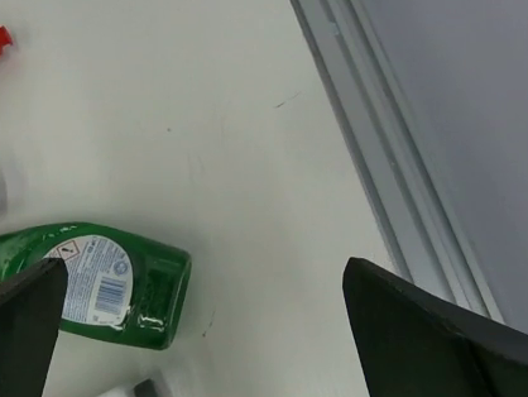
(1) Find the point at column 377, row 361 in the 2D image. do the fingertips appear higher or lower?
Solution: The fingertips are higher in the 2D image.
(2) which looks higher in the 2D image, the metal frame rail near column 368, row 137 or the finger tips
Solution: The metal frame rail near column 368, row 137 is higher in the 2D image.
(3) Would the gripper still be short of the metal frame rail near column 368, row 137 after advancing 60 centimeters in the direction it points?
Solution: no
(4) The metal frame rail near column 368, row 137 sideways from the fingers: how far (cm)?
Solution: Centering the tool tip on the metal frame rail near column 368, row 137 calls for a sideways translation of 15.8 centimeters right.
